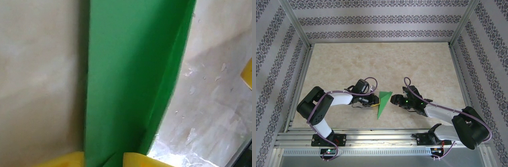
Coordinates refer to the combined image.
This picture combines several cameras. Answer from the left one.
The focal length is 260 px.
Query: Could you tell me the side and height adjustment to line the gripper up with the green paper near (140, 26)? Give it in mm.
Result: 14mm to the right and 41mm up
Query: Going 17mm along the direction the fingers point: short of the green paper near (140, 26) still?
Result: yes
